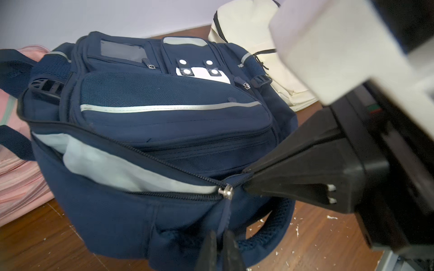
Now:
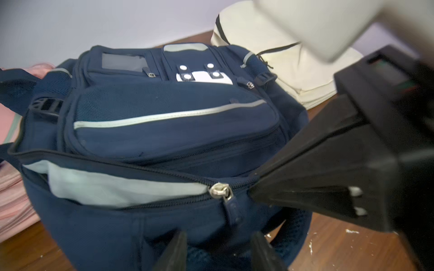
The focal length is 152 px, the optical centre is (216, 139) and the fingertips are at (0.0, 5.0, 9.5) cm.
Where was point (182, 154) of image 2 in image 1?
[185, 144]
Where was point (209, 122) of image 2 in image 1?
[209, 117]
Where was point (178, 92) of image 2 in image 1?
[179, 86]
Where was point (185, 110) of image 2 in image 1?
[186, 104]
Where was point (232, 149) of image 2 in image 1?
[229, 143]
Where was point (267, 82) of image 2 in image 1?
[262, 85]
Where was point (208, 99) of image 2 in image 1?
[208, 96]
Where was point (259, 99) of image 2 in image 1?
[254, 100]
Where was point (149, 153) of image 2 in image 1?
[156, 140]
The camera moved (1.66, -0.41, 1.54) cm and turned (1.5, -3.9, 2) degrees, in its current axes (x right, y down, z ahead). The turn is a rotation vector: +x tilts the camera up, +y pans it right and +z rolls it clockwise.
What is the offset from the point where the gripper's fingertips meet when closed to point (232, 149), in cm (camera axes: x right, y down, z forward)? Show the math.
Match in image 1: (229, 143)
Lens distortion: small
With the camera's turn undone = (229, 143) rotated by (-1.5, 3.9, -2) degrees = (240, 146)
Parallax in x = 240 - 232 = 8 px, too small to triangulate
Depth ≈ 16.9 cm
Right of the camera = (x - centre x) × depth / focal length = (232 - 216) × 16.9 / 152 = 1.8 cm
Down from the camera = (y - centre y) × depth / focal length = (149 - 139) × 16.9 / 152 = 1.1 cm
Offset = (right, down, depth) - fingertips = (1.8, 1.1, 16.9) - (0.0, 5.0, 9.5) = (1.8, -3.9, 7.4) cm
Between the fingers? no
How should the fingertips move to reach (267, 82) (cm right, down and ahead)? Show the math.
Match in image 1: (262, 85)
Lens distortion: small
With the camera's turn undone = (262, 85) rotated by (-1.5, 3.9, -2) degrees = (271, 86)
Parallax in x = 271 - 267 = 4 px, too small to triangulate
Depth ≈ 25.3 cm
Right of the camera ≈ 8.5 cm
Down from the camera ≈ -8.8 cm
Offset = (right, down, depth) - fingertips = (8.5, -8.8, 25.3) - (0.0, 5.0, 9.5) = (8.5, -13.8, 15.8) cm
Between the fingers? no
